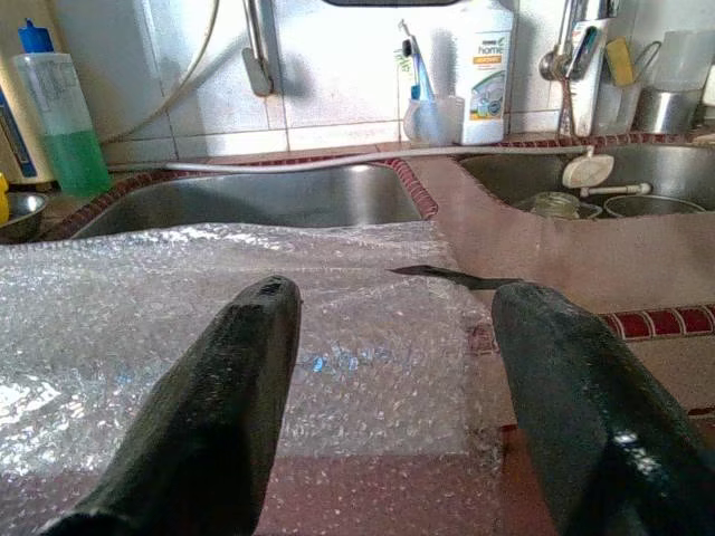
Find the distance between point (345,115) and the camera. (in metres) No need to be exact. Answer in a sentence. From the viewpoint of this photo, point (345,115) is 0.75 metres away.
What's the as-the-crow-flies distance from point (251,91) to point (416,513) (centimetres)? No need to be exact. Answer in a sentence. Point (251,91) and point (416,513) sit about 59 centimetres from each other.
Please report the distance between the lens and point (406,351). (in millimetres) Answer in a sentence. Point (406,351) sits 253 millimetres from the camera.
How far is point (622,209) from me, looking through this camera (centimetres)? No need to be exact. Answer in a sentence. The range from the camera to point (622,209) is 71 centimetres.
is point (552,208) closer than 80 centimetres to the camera Yep
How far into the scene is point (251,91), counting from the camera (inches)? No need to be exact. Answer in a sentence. Point (251,91) sits 26 inches from the camera.
